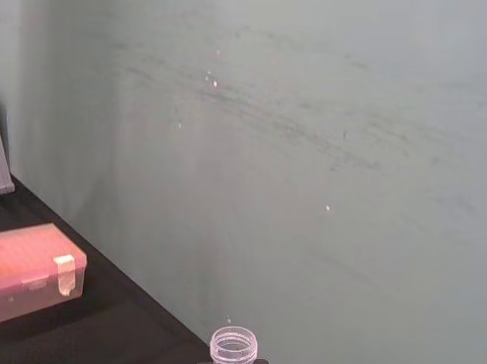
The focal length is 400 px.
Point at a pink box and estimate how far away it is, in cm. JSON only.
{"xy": [9, 274], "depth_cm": 37.3}
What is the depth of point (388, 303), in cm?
63.8
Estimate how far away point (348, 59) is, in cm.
60.1
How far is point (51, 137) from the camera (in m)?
1.275
